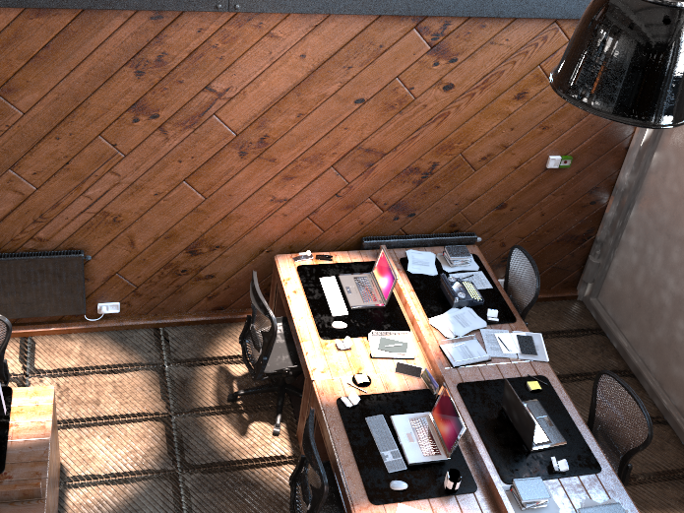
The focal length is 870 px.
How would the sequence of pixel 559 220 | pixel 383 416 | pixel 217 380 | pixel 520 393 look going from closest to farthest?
pixel 383 416, pixel 520 393, pixel 217 380, pixel 559 220

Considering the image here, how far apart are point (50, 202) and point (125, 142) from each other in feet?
2.38

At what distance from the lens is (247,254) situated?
22.9ft

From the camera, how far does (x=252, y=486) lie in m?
6.03

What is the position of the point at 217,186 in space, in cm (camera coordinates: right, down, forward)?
(-93, -52, 650)

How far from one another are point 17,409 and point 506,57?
13.6 feet

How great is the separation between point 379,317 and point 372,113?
1.51 m

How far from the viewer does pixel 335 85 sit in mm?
6212

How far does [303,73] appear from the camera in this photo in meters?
6.09

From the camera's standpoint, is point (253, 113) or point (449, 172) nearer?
point (253, 113)

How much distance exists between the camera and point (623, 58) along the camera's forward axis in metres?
2.46

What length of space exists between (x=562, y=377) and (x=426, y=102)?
2588 mm

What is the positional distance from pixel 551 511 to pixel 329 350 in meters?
1.79

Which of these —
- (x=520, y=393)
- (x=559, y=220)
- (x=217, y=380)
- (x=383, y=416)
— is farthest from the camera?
(x=559, y=220)

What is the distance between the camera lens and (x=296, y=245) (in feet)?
23.1

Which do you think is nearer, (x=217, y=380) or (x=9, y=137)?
(x=9, y=137)

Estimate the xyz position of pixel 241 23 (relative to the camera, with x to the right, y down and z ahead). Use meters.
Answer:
(-0.67, -1.55, 5.74)

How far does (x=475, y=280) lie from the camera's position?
6.96 m

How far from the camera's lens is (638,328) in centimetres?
747

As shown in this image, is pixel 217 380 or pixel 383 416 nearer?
pixel 383 416

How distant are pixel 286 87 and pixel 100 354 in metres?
2.57

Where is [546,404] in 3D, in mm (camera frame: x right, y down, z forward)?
(1379, 994, 5986)

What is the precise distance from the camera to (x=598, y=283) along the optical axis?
7942mm
